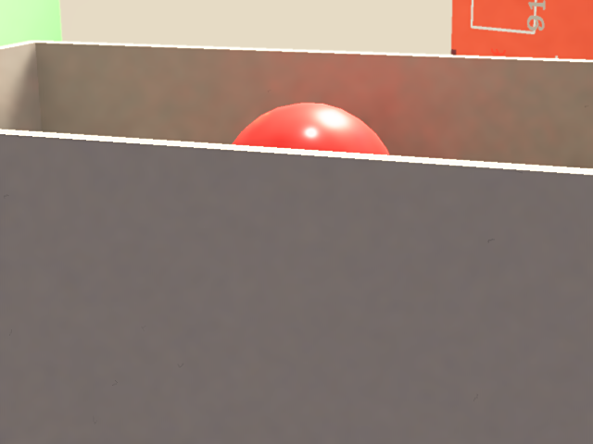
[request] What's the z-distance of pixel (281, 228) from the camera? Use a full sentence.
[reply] The depth of pixel (281, 228) is 11.0 inches.
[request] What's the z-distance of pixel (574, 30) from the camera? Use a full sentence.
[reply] The depth of pixel (574, 30) is 23.7 inches.
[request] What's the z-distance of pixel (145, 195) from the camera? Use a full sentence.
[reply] The depth of pixel (145, 195) is 11.4 inches.
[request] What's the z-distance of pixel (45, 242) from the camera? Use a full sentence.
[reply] The depth of pixel (45, 242) is 12.0 inches.
